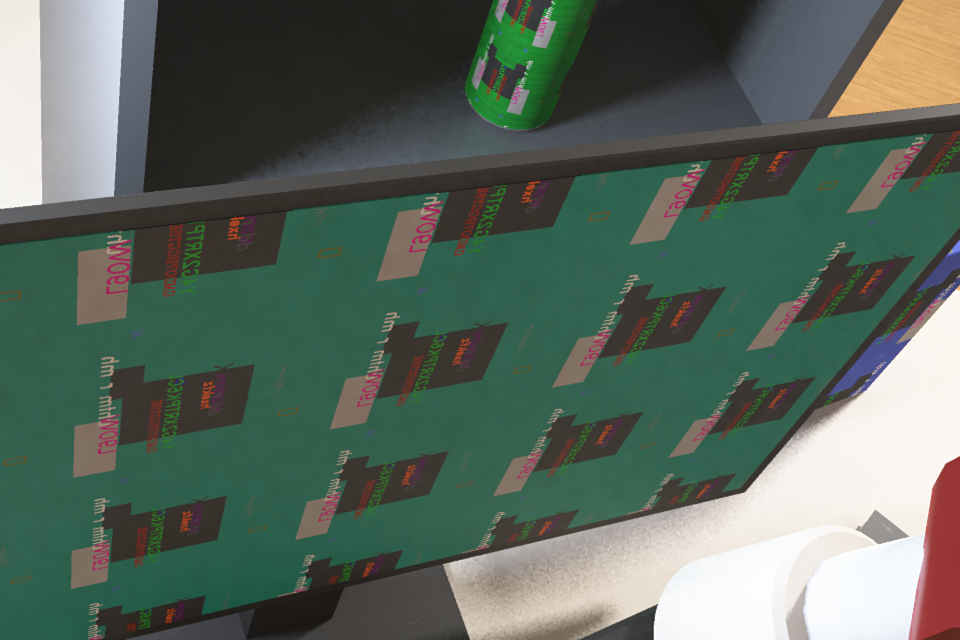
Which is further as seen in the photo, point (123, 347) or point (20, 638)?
point (20, 638)

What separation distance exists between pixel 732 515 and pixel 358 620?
292 millimetres

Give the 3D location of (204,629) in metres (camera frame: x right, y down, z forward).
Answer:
(-0.167, 0.188, 0.821)

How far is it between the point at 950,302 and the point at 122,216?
0.887 metres

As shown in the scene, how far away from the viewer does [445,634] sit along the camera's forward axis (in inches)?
33.77

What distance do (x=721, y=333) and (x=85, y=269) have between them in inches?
13.13

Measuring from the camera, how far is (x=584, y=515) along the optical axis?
81.9cm

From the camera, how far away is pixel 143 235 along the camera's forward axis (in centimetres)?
45.0

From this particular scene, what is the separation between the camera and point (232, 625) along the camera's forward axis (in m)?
0.827

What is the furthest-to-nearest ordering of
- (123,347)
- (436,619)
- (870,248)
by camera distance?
1. (436,619)
2. (870,248)
3. (123,347)

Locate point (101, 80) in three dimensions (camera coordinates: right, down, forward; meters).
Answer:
(-0.176, -0.112, 0.631)

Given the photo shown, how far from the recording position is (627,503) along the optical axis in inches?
32.61

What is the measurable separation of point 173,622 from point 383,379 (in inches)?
9.33

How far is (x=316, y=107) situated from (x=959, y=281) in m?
0.487

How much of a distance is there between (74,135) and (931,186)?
45.1 cm

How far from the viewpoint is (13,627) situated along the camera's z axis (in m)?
0.669

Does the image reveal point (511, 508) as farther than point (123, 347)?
Yes

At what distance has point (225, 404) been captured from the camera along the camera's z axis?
56.0cm

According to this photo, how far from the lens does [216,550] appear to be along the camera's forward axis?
0.677 meters

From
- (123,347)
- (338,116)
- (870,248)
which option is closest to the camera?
(123,347)

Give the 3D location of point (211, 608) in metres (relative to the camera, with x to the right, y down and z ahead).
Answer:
(-0.146, 0.157, 0.737)

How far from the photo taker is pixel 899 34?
290.5cm

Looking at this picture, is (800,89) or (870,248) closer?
(870,248)
